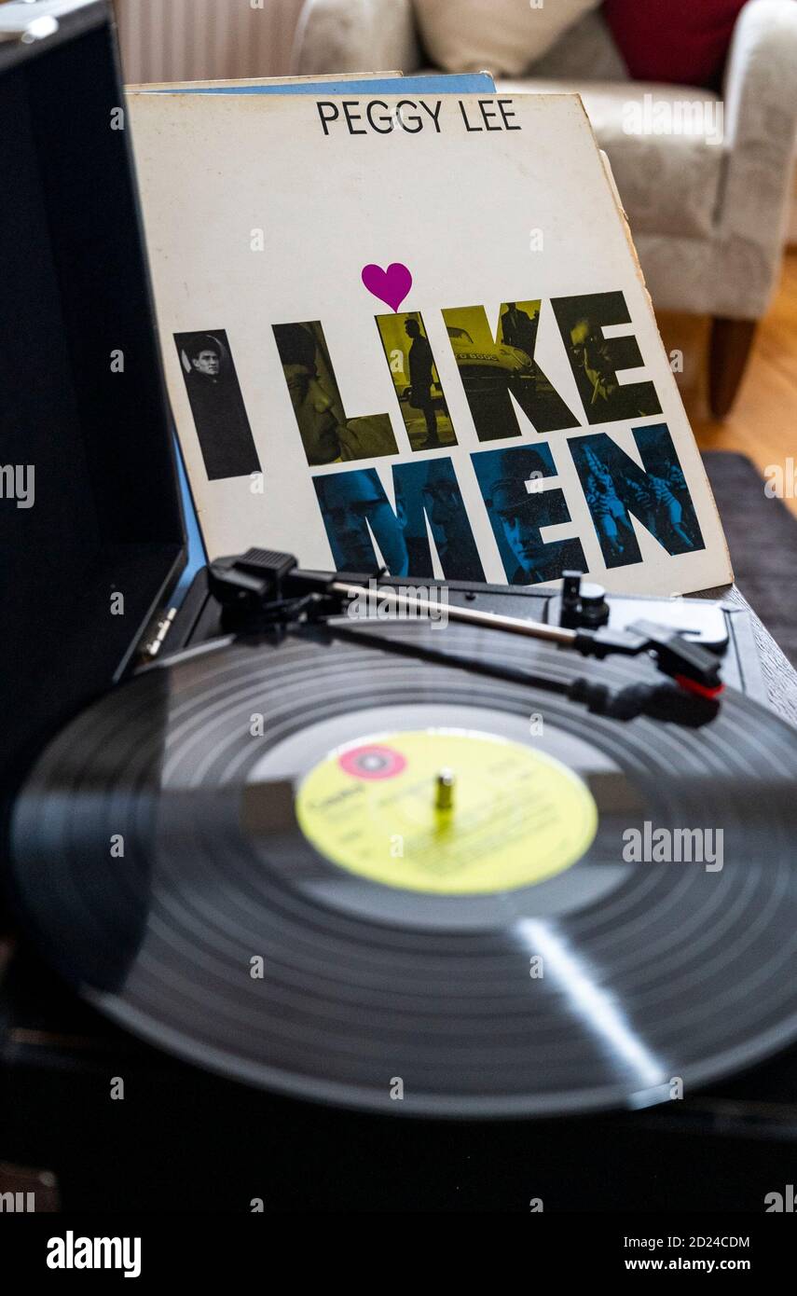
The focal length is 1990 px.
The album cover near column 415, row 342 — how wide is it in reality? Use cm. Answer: 30.5
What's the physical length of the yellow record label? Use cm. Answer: 11.6
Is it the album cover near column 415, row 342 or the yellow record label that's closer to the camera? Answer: yellow record label
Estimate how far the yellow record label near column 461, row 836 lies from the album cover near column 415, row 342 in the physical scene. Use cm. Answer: 38.3
